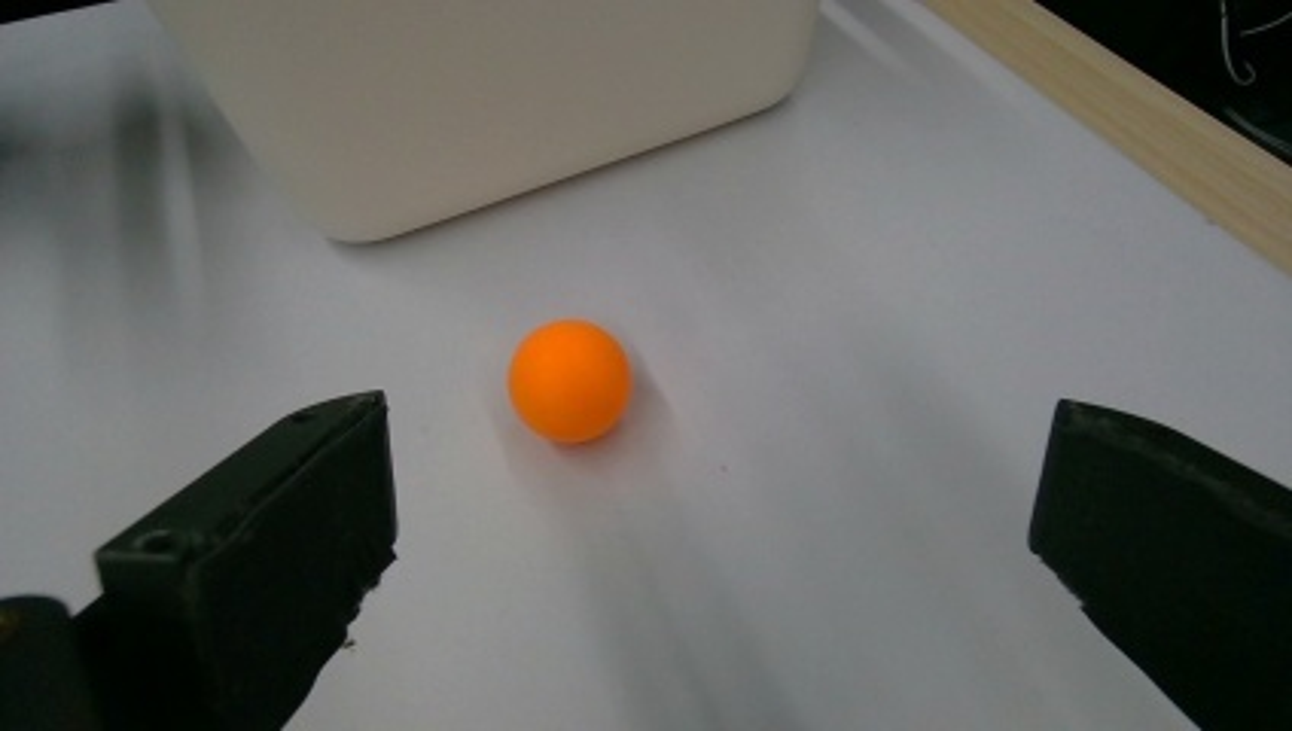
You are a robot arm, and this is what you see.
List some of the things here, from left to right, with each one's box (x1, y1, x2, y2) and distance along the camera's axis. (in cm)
- white plastic bin: [149, 0, 817, 241], 23.1 cm
- orange ball: [509, 320, 631, 445], 20.3 cm

